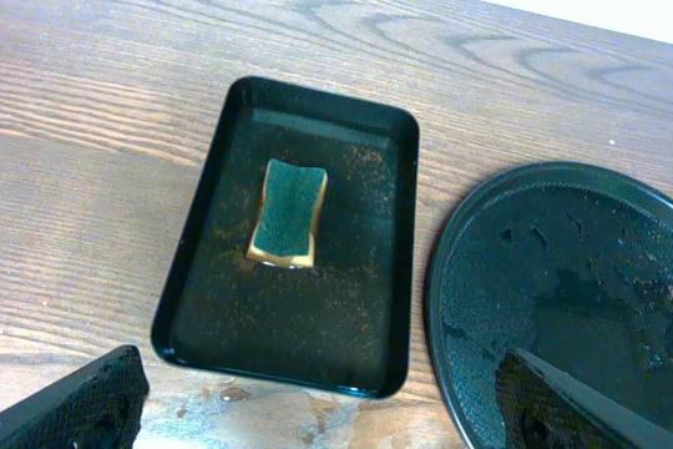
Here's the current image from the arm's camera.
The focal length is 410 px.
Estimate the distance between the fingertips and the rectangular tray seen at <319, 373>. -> roughly 239 millimeters
